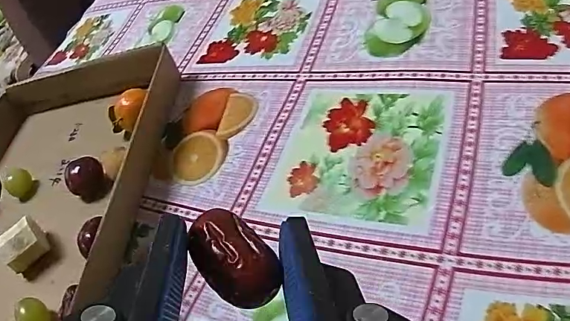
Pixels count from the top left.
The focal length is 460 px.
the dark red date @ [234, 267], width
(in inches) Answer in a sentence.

The true width of the dark red date @ [234, 267] is 0.8 in.

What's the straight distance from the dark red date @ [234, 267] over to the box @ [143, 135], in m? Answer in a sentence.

The box @ [143, 135] lies at a distance from the dark red date @ [234, 267] of about 0.202 m.

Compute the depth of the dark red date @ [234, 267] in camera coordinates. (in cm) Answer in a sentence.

From the lens, the dark red date @ [234, 267] is about 11.6 cm away.

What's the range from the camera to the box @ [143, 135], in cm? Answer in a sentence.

In this image, the depth of the box @ [143, 135] is roughly 30.7 cm.

